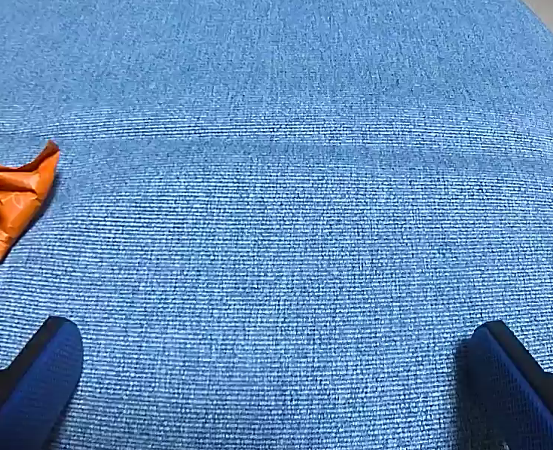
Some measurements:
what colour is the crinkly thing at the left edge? bright orange
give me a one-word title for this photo fabric
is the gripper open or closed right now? it's open
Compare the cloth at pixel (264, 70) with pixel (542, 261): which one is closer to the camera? pixel (542, 261)
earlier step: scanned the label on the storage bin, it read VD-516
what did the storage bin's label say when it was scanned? VD-516
